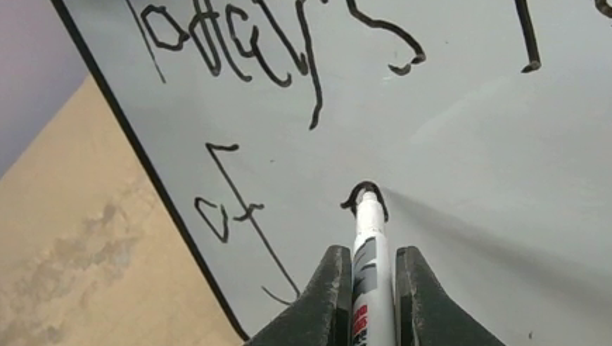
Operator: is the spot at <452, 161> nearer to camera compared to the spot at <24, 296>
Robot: Yes
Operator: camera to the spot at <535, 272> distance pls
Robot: The spot at <535, 272> sits about 196 millimetres away.
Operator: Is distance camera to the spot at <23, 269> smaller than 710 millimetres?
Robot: Yes
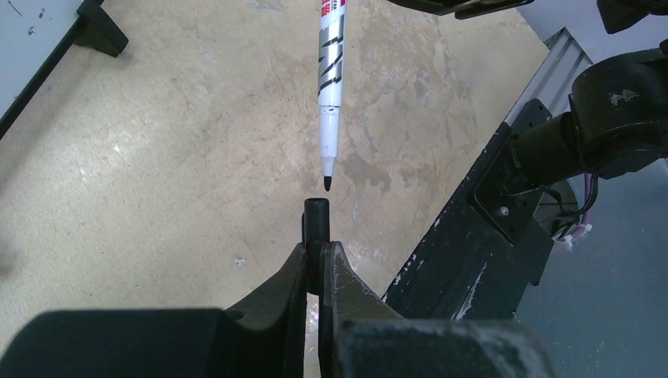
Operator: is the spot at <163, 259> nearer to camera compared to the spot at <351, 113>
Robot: Yes
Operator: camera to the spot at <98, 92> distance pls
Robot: The spot at <98, 92> sits about 220 millimetres away.
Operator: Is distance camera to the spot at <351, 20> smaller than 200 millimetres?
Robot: No
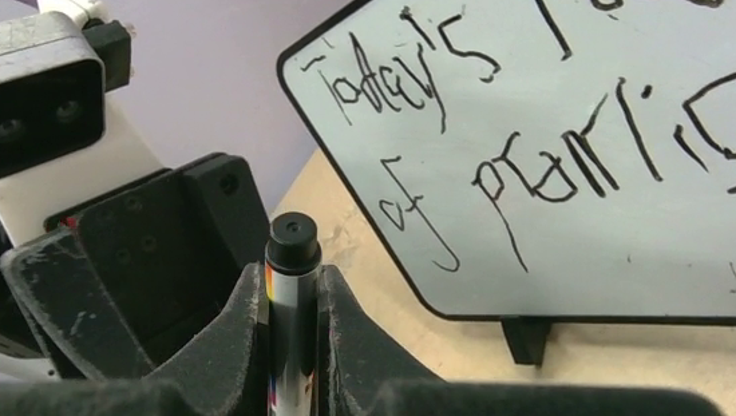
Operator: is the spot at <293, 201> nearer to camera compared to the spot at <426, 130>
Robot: No
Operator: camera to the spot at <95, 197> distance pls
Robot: The spot at <95, 197> sits about 187 millimetres away.
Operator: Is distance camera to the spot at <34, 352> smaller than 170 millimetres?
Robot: No
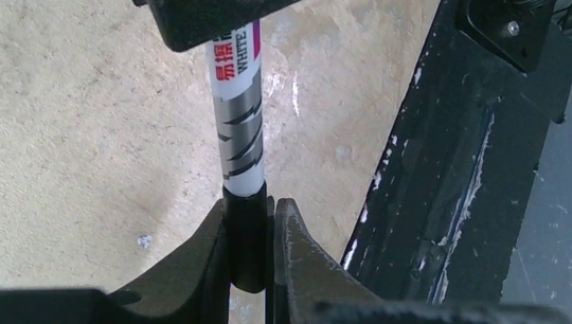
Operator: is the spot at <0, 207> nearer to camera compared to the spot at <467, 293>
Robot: Yes
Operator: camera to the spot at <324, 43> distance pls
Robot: The spot at <324, 43> sits about 241 millimetres away.
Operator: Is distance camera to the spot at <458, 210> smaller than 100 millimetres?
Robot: No
